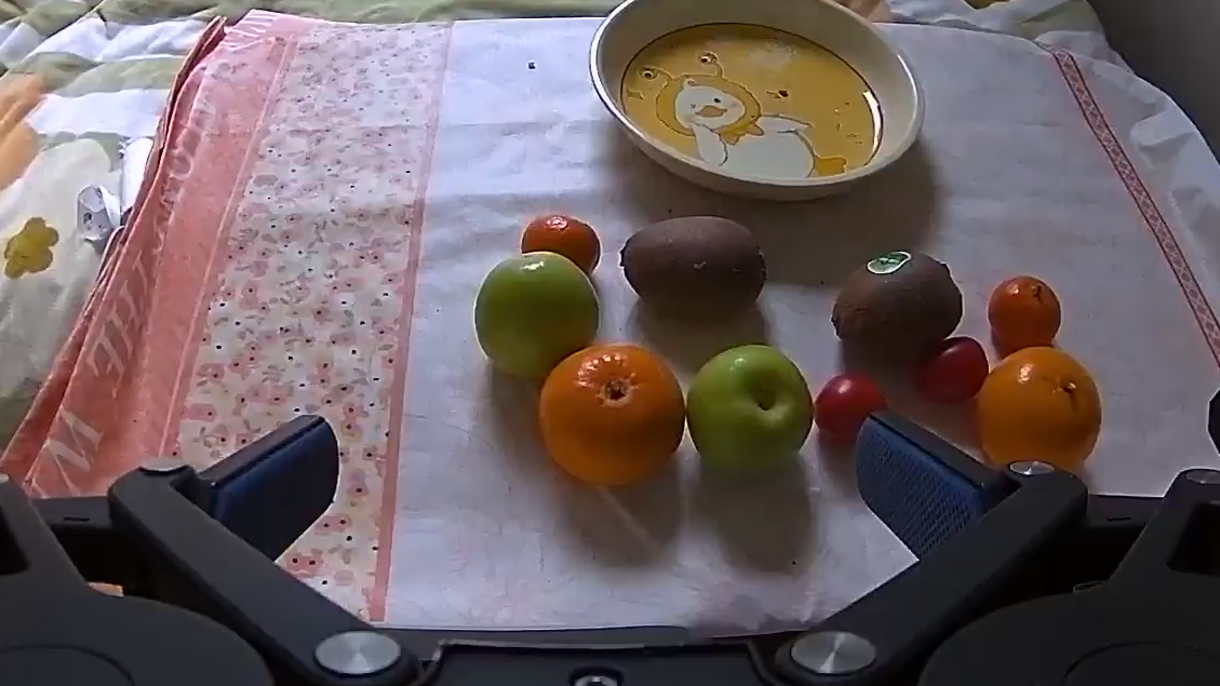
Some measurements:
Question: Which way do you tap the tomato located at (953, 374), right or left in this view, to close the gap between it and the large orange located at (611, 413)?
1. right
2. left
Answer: 2

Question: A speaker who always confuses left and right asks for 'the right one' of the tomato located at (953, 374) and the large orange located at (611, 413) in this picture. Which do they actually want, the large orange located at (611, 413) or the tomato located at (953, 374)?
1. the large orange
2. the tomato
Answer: 1

